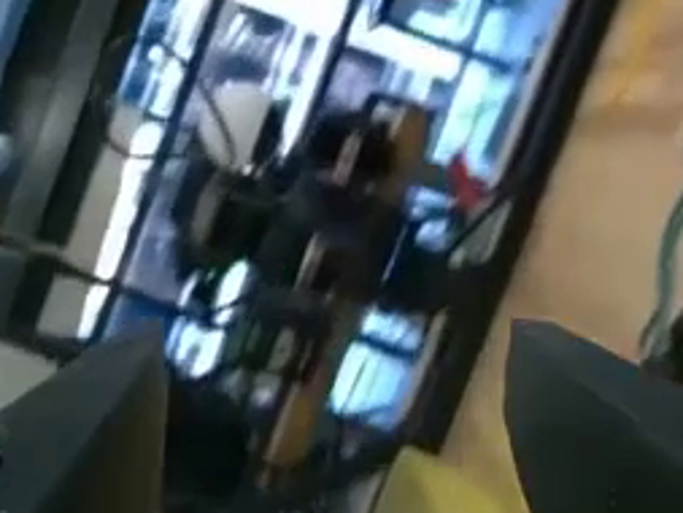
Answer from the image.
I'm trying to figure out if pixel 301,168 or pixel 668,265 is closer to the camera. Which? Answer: pixel 668,265
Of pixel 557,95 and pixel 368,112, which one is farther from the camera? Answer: pixel 557,95
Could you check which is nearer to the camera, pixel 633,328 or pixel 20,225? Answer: pixel 633,328
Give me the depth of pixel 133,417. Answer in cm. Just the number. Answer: 8.6
